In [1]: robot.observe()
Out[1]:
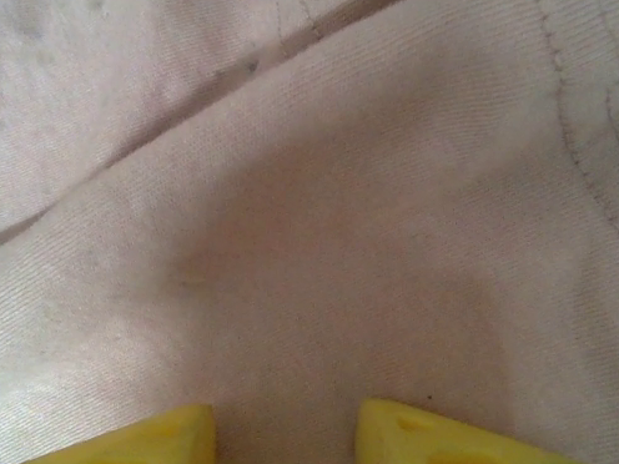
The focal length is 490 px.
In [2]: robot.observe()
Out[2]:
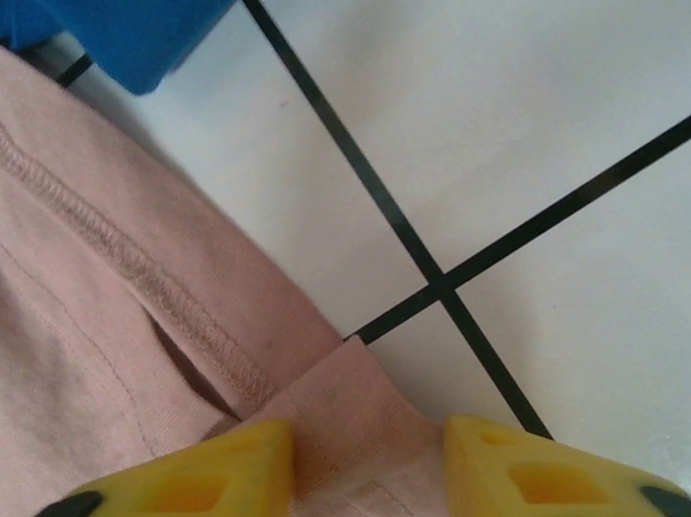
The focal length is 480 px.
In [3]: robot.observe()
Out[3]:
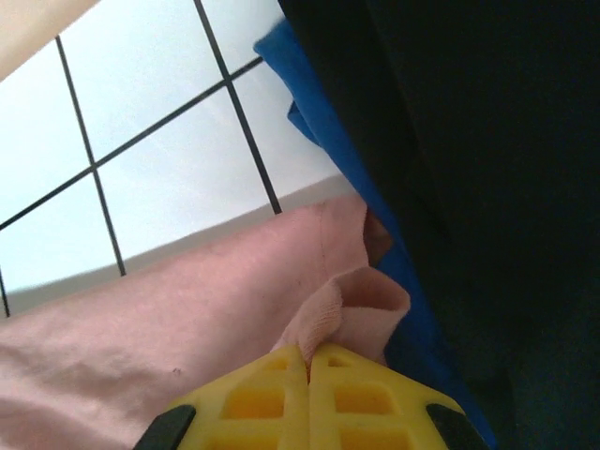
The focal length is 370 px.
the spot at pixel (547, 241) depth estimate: 99 millimetres
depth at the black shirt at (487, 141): 104 millimetres
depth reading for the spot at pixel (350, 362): 79 millimetres
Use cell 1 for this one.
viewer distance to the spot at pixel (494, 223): 91 millimetres
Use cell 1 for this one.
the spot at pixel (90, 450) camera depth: 69 millimetres
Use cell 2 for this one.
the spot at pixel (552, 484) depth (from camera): 70 millimetres
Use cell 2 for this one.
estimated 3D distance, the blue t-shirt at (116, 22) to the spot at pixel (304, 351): 82 millimetres
